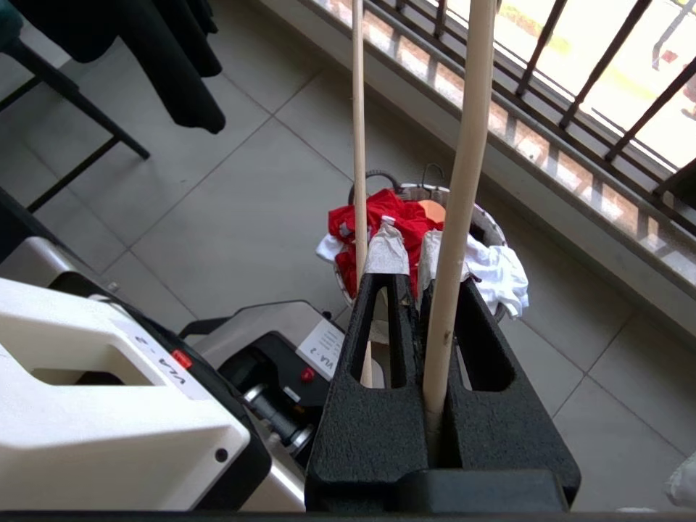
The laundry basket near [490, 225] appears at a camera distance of 99.8cm.
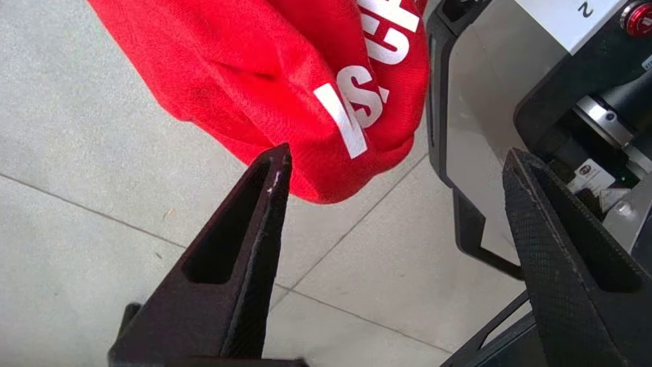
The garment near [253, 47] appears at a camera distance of 13.9cm.
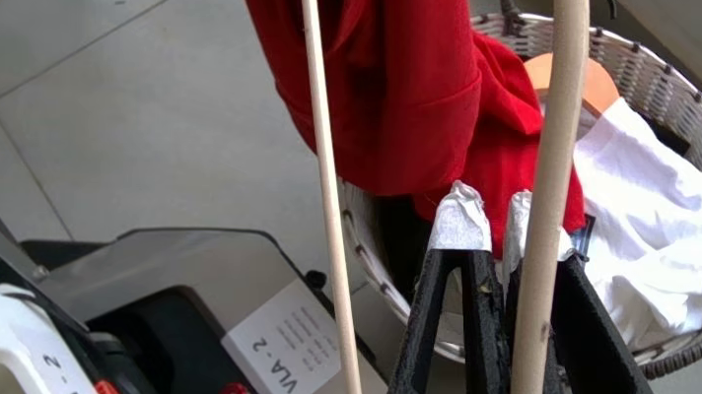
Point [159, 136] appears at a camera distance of 102.2cm.
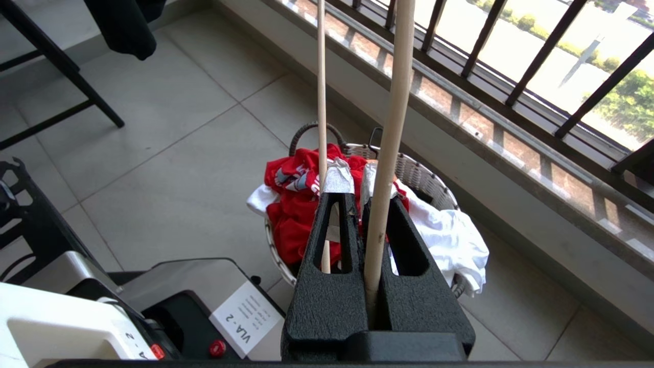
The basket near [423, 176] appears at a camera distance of 67.8cm.
